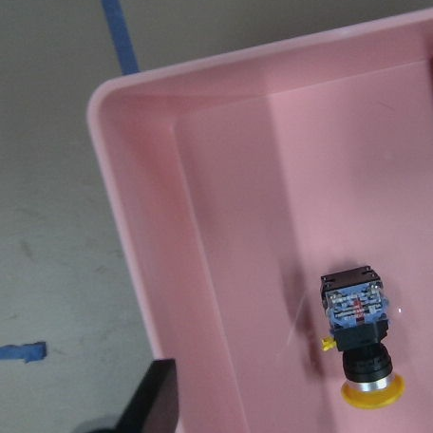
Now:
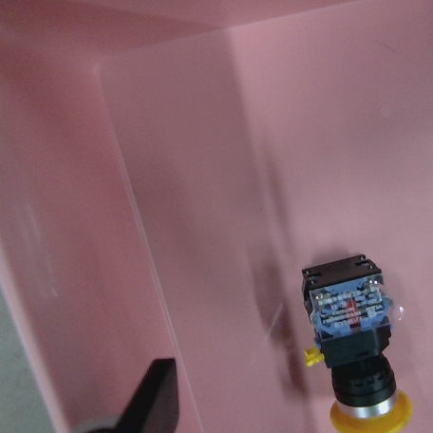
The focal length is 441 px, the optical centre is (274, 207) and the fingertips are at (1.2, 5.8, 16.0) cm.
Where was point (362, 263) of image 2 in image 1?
[367, 272]
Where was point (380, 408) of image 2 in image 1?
[379, 384]
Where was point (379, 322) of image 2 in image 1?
[378, 317]
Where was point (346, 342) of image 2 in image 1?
[353, 332]
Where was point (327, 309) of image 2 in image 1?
[338, 306]
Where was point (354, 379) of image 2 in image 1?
[359, 361]
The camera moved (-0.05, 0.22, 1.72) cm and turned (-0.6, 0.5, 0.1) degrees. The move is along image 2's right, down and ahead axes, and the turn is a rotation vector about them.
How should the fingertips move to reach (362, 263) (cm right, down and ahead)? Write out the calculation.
In image 1: (367, 272)
Lens distortion: small
Corrected for the turn = (367, 272) rotated by (0.6, -0.5, -0.1) degrees = (363, 267)
Disparity in y = 267 − 263 = 4 px, too small to triangulate
Depth ≈ 19.9 cm
Right of the camera = (x − centre x) × depth / focal length = (362 − 274) × 19.9 / 441 = 4.0 cm
Down from the camera = (y − centre y) × depth / focal length = (263 − 207) × 19.9 / 441 = 2.5 cm
From the fingertips = (right, down, depth) − fingertips = (4.0, 2.5, 19.9) − (1.2, 5.8, 16.0) = (2.8, -3.3, 3.9) cm
Between the fingers? no
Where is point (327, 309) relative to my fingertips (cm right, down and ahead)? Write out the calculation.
In image 1: (338, 306)
Lens distortion: small
Corrected for the turn = (338, 306) rotated by (0.6, -0.5, -0.1) degrees = (334, 301)
Disparity in y = 301 − 309 = -8 px, too small to triangulate
Depth ≈ 17.9 cm
Right of the camera = (x − centre x) × depth / focal length = (327 − 274) × 17.9 / 441 = 2.2 cm
Down from the camera = (y − centre y) × depth / focal length = (309 − 207) × 17.9 / 441 = 4.1 cm
From the fingertips = (right, down, depth) − fingertips = (2.2, 4.1, 17.9) − (1.2, 5.8, 16.0) = (1.0, -1.7, 1.9) cm
Between the fingers? no
